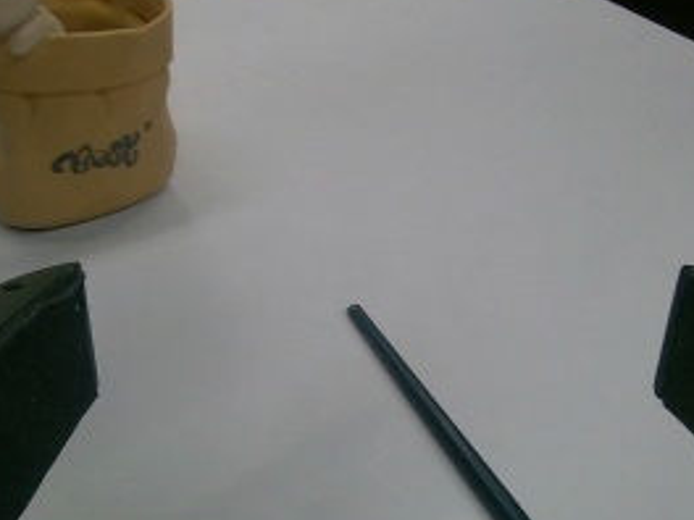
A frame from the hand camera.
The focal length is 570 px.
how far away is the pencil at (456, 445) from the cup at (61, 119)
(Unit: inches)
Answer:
6.6 in.
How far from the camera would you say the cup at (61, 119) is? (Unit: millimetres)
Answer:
185 mm.
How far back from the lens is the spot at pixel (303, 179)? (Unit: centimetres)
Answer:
27.2 cm.
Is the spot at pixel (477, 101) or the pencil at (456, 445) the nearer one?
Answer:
The pencil at (456, 445).
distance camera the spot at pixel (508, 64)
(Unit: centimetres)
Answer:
41.7 cm.
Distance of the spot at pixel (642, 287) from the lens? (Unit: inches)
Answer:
10.5 in.
